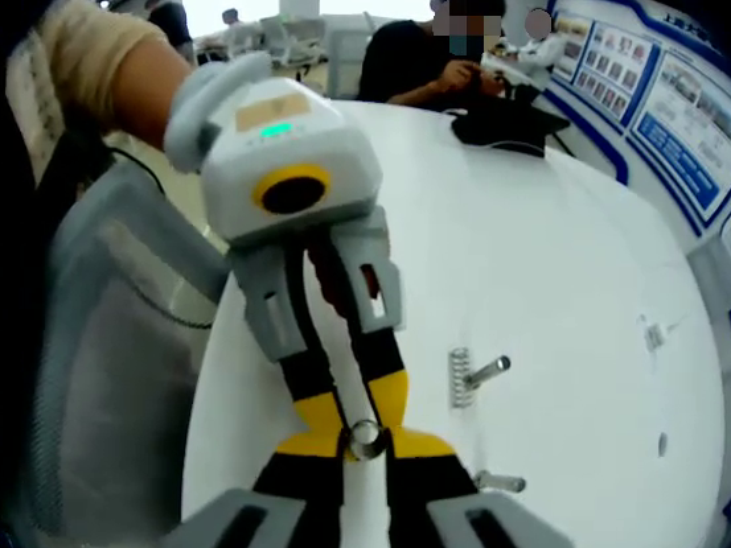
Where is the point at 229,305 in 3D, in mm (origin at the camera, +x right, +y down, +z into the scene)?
(-132, 29, 246)

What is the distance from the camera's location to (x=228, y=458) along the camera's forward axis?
0.166 meters

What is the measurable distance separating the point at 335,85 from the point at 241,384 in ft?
3.717

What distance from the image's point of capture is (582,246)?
1.127 feet

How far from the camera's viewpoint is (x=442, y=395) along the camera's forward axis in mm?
213

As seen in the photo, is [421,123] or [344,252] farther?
[421,123]

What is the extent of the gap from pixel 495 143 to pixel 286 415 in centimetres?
56.0

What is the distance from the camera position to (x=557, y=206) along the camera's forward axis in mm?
392

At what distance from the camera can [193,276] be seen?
0.239 metres

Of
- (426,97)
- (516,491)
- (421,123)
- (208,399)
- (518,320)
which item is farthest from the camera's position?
(426,97)

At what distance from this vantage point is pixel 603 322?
26.6 centimetres

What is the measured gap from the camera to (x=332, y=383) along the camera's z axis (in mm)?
131

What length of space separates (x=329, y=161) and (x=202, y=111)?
5.6cm

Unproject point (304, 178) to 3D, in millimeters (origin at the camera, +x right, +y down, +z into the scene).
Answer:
(-20, -32, 89)

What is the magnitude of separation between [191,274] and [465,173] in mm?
404

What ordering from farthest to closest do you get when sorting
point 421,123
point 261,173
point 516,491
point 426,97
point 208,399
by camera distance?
point 426,97 → point 421,123 → point 208,399 → point 516,491 → point 261,173

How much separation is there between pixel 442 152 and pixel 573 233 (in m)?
0.259

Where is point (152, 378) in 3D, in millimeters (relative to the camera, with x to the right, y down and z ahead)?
(-205, 95, 195)

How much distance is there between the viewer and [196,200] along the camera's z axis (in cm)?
145.4

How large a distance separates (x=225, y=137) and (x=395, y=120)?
50.9 cm

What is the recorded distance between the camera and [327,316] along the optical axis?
0.248 m

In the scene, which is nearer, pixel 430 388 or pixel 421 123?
pixel 430 388

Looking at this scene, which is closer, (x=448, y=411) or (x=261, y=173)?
(x=261, y=173)
